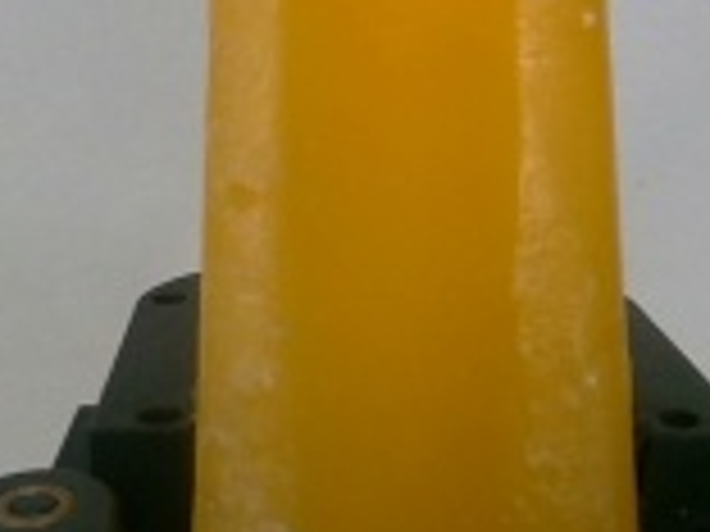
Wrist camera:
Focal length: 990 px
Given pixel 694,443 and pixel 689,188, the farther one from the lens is pixel 689,188.
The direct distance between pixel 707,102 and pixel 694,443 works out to 14.8 cm.
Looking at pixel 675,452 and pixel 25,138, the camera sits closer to pixel 675,452.
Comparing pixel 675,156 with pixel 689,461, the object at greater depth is pixel 675,156.
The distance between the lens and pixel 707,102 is 21.2 cm.
